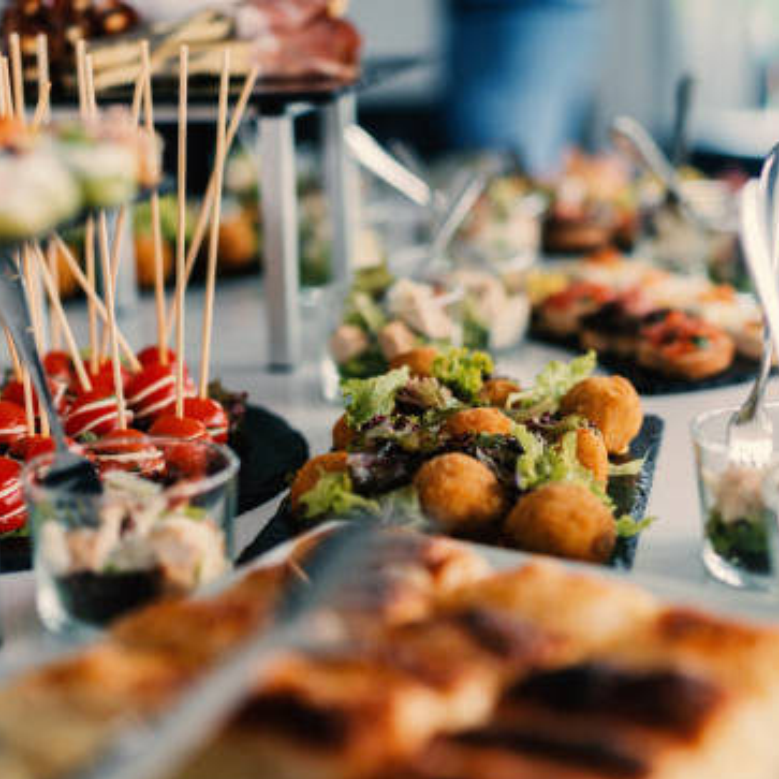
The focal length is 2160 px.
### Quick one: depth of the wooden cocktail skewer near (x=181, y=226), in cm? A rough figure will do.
88

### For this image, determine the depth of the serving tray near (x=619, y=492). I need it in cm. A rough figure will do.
85

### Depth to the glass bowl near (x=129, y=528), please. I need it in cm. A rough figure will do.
69

